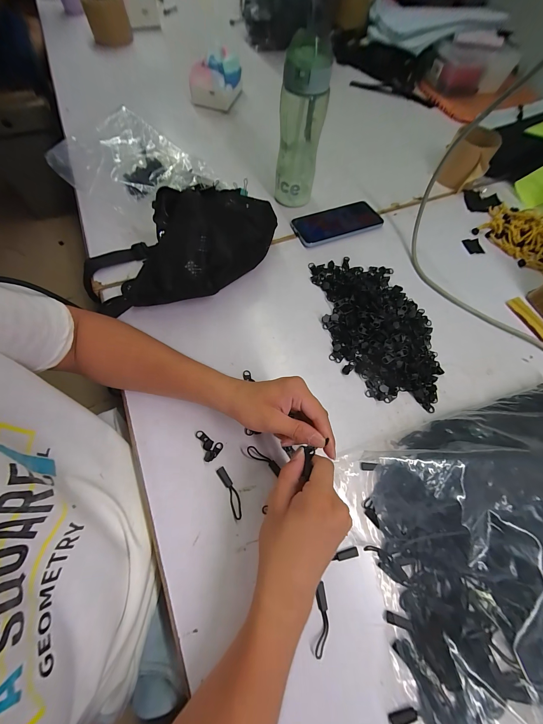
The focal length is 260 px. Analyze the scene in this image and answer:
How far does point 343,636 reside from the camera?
10.48 inches

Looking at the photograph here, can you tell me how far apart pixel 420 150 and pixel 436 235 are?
1.444 ft

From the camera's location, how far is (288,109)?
0.40 meters

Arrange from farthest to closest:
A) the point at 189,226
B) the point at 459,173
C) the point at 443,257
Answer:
the point at 459,173
the point at 443,257
the point at 189,226

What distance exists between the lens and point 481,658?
24.7 centimetres

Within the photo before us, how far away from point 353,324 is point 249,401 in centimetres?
21.5

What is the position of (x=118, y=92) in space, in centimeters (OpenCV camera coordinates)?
(-45.3, -79.6, 77.5)

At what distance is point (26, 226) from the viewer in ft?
4.93

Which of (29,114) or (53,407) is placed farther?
(29,114)

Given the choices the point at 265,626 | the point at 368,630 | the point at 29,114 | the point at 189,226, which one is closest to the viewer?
the point at 265,626

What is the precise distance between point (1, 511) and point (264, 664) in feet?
0.73

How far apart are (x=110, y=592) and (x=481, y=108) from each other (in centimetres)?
124.2

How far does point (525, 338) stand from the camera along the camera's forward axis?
0.42 m

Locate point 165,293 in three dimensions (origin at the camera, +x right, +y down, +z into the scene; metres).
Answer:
(-0.145, -0.094, 0.358)

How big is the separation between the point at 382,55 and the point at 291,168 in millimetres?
553

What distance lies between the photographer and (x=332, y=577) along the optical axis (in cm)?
28.2

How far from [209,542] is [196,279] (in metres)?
0.32

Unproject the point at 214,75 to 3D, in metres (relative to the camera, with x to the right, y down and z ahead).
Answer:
(-0.123, -0.612, 0.561)

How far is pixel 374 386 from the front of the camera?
1.214 feet

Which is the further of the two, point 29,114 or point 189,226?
point 29,114

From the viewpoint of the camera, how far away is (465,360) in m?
0.40

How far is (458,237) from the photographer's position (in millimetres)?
490
